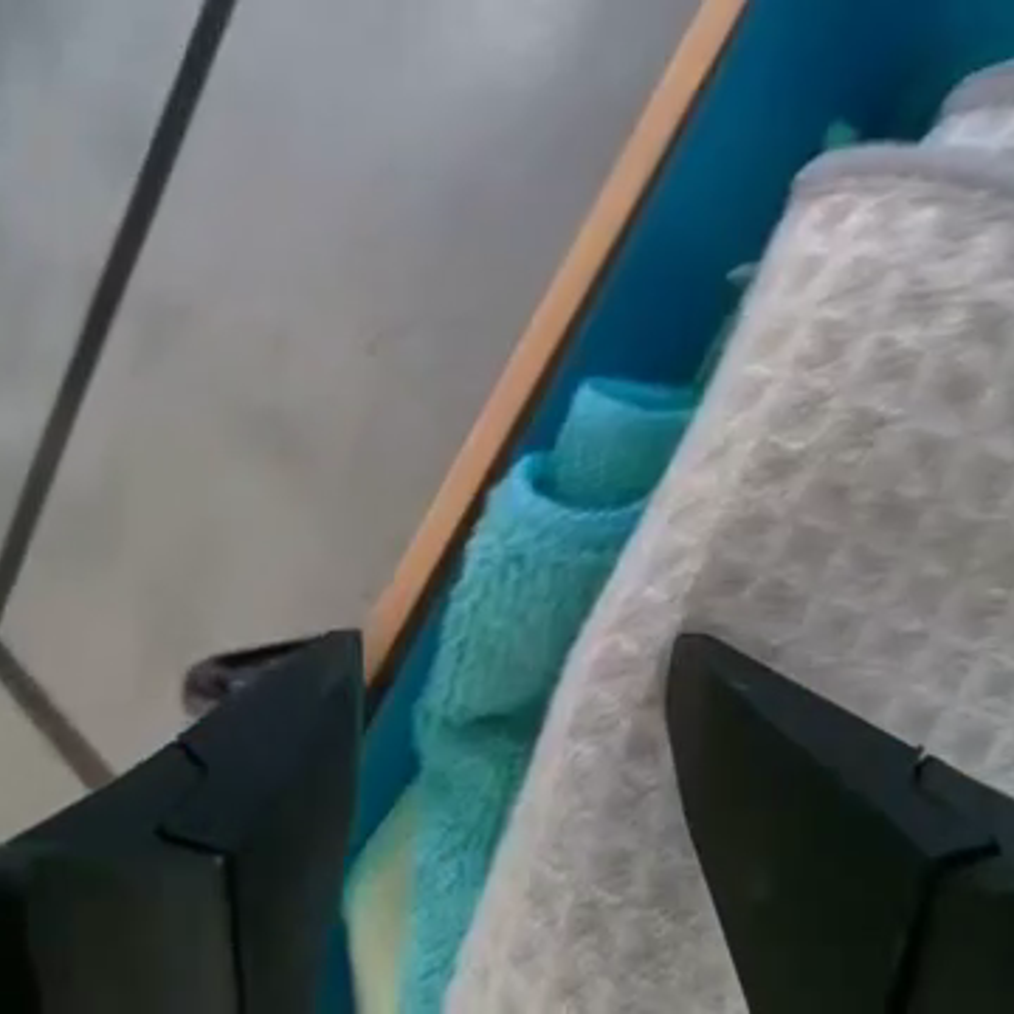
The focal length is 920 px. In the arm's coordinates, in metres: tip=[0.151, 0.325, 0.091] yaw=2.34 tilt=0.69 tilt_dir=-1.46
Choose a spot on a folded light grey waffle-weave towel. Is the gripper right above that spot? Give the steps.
Folded light grey waffle-weave towel: at (998, 536)
Spot straight below the gripper: (572, 664)
Gap right in the picture: about 0.049 m
Gap up in the picture: about 0.016 m
Picture right, in the arm's axes = (cos(yaw), sin(yaw)) = (cos(2.34), sin(2.34)) = (-0.696, 0.718)
Picture up, in the arm's axes = (-sin(yaw), cos(yaw)) = (-0.718, -0.696)
Move = gap right * picture right + gap up * picture up = 0.049 * (-0.696, 0.718) + 0.016 * (-0.718, -0.696) = (-0.046, 0.024) m
Target = tip + move = (0.151, 0.325) + (-0.046, 0.024) = (0.105, 0.349) m
Length of the move = sqrt((-0.046)^2 + 0.024^2) = 0.052 m
Lined up (within 0.02 m)? 0.052 >= 0.02, so no
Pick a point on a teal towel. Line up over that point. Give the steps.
Teal towel: at (502, 609)
Spot straight below the gripper: (572, 664)
Gap right in the picture: about -0.021 m
Gap up in the picture: about 0.005 m
Picture right, in the arm's axes = (cos(yaw), sin(yaw)) = (cos(2.34), sin(2.34)) = (-0.696, 0.718)
Picture up, in the arm's axes = (-sin(yaw), cos(yaw)) = (-0.718, -0.696)
Move = gap right * picture right + gap up * picture up = -0.021 * (-0.696, 0.718) + 0.005 * (-0.718, -0.696) = (0.011, -0.019) m
Target = tip + move = (0.151, 0.325) + (0.011, -0.019) = (0.162, 0.306) m
Length of the move = sqrt(0.011^2 + (-0.019)^2) = 0.022 m
Lined up before the move (within 0.02 m)? 0.022 >= 0.02, so no
